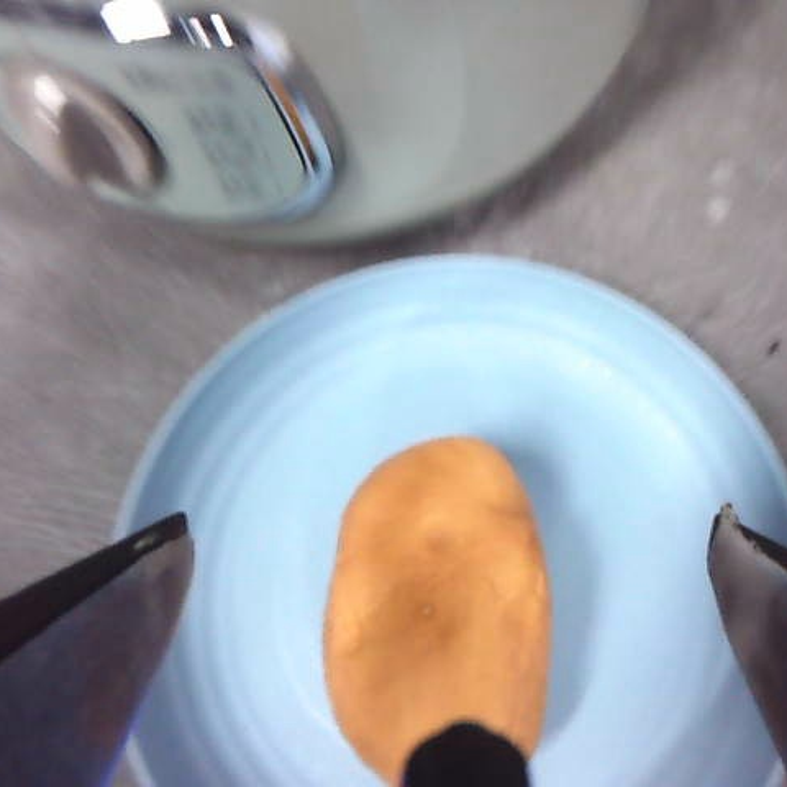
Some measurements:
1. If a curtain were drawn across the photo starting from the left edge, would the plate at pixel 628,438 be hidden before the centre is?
no
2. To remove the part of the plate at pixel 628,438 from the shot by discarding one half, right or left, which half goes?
right
